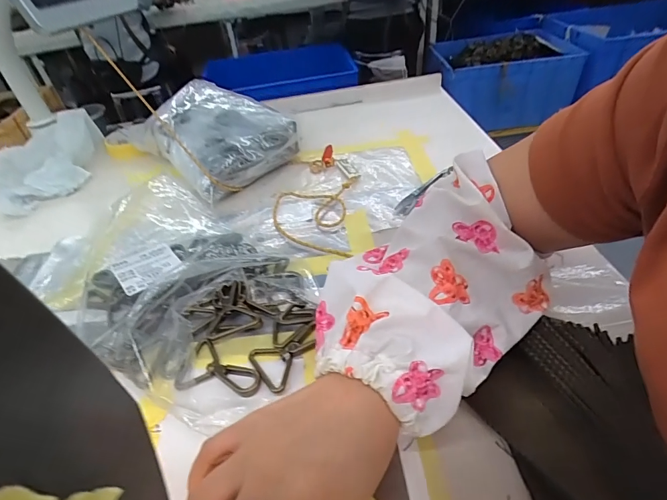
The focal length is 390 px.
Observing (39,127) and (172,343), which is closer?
(172,343)

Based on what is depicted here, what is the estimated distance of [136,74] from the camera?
7.012 ft

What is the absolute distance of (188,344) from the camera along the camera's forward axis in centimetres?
30.5

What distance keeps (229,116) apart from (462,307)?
15.23 inches

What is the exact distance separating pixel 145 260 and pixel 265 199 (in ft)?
0.586

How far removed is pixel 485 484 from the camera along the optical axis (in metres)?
0.219

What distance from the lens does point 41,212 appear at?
523 mm

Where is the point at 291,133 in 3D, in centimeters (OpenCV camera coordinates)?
(-5.6, -15.3, 50.9)

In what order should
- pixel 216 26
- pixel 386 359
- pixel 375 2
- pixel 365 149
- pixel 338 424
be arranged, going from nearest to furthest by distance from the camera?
pixel 338 424
pixel 386 359
pixel 365 149
pixel 375 2
pixel 216 26

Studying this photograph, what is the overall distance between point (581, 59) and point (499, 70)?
55.8 centimetres

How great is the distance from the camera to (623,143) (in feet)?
0.678

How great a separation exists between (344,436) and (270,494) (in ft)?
0.137

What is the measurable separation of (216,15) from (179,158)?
2274 mm

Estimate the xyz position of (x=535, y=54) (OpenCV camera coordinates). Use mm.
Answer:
(1126, -1093, 2203)

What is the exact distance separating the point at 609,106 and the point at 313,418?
232 millimetres

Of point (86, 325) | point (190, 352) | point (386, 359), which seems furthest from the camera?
point (86, 325)

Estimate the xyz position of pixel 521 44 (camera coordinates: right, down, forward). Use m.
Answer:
(1.083, -1.185, 2.268)

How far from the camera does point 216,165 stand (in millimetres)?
453

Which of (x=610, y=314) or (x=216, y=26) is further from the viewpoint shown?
(x=216, y=26)

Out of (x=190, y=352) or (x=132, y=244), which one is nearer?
(x=190, y=352)

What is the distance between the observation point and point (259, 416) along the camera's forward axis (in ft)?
0.679

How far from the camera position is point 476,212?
0.894 feet

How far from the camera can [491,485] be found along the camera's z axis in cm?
21.8
